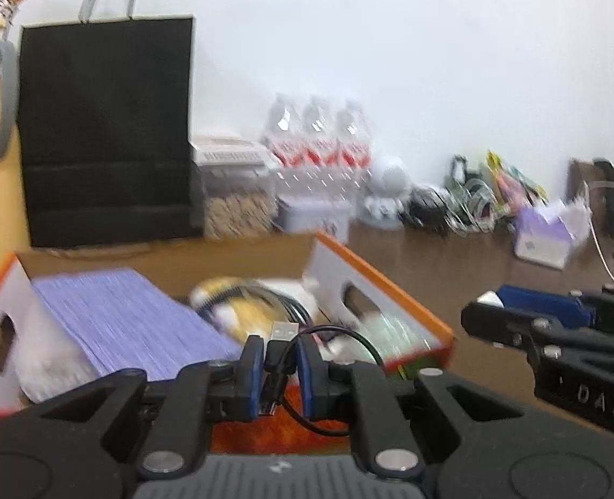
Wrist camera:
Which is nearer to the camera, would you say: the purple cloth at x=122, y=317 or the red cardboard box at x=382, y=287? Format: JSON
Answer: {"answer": "purple cloth"}
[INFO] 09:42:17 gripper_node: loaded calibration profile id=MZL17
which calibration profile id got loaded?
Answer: The loaded calibration profile id is MZL17.
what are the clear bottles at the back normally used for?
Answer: holding drinks
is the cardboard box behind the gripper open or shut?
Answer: The cardboard box is open at the top.
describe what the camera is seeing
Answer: A dark gripper is in front of an open box of assorted items on a brown table, with a black bag, bottles, containers and tangled cables behind it against a pale wall.
